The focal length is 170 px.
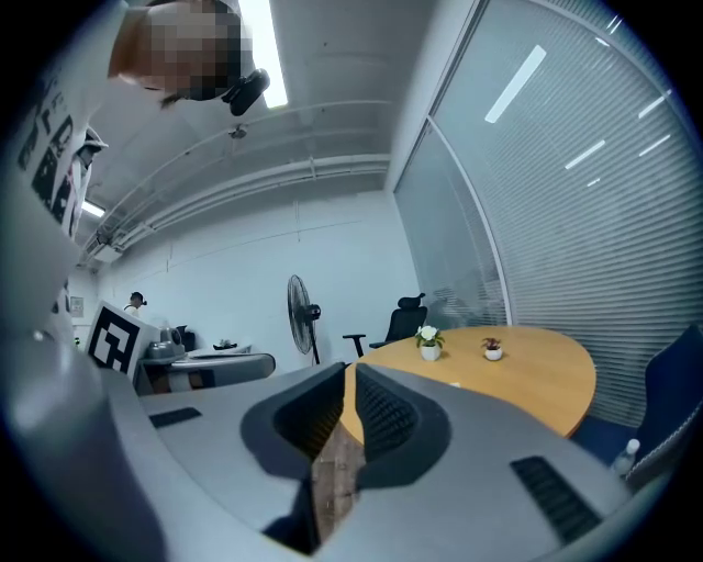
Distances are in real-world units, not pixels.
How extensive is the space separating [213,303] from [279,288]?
107.7cm

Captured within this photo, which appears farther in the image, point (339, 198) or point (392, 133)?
point (339, 198)

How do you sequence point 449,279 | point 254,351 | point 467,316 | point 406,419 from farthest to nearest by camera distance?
point 254,351, point 449,279, point 467,316, point 406,419

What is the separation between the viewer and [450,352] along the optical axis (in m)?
0.675

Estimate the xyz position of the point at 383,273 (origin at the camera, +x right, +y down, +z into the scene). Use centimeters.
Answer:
(37.1, -10.7, 207.9)

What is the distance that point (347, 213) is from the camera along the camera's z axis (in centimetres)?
222.8

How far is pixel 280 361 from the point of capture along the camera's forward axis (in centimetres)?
189.5

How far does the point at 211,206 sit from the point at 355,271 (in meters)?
2.279

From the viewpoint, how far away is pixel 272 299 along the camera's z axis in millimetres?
2000

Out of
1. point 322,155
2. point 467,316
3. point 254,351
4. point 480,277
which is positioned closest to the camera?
point 480,277

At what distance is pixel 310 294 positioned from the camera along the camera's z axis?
2.026 metres

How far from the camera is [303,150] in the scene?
6.961 ft

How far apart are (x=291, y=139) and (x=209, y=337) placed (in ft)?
9.874

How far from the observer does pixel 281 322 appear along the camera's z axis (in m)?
1.964

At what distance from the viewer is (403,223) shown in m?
1.987

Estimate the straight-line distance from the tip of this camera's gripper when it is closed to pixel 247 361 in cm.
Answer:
10.2

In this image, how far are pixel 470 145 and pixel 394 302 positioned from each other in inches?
67.57

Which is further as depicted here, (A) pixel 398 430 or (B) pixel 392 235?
(B) pixel 392 235

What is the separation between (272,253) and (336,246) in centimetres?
87.5

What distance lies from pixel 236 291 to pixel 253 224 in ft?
3.289

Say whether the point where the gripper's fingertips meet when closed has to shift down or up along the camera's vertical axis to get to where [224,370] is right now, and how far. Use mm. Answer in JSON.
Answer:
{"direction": "down", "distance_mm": 27}

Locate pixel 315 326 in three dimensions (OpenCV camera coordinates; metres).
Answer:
(-0.479, 0.547, 1.975)

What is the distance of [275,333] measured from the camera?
1.941m

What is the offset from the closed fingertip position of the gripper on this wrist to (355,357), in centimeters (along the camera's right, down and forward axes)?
(1.5, 87.3, 183.1)

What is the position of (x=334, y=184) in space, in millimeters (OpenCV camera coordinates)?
(-310, -1493, 2314)

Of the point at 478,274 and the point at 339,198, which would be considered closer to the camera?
the point at 478,274

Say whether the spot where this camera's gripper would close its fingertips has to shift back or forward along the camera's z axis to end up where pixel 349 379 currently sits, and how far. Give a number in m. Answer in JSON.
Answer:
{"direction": "forward", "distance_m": 0.547}
